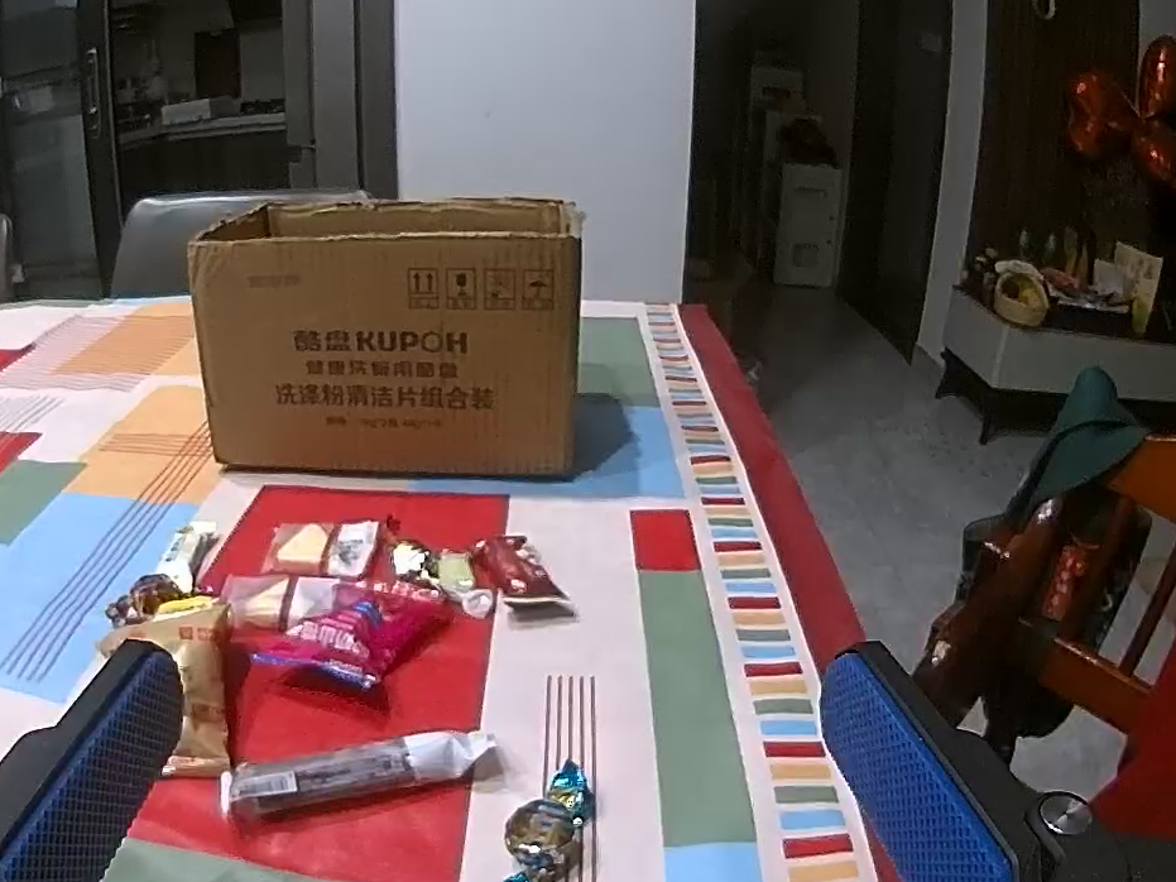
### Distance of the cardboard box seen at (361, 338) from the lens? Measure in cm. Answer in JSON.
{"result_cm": 45.1}

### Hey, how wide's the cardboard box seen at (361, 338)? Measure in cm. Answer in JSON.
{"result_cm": 23.1}

